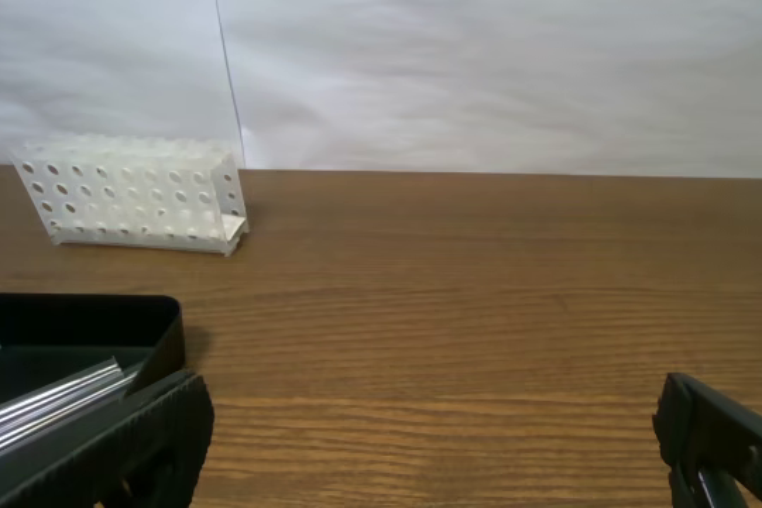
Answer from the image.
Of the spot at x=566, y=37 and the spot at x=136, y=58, the spot at x=136, y=58 is lower.
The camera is 25cm above the table.
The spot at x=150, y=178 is 7cm above the table.
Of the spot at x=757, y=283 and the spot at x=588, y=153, the spot at x=757, y=283 is lower.
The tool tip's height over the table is 17cm.
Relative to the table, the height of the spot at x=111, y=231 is 2cm.
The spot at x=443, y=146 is 4cm above the table.
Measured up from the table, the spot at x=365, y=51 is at 15cm.
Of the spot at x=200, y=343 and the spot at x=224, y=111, the spot at x=200, y=343 is lower.
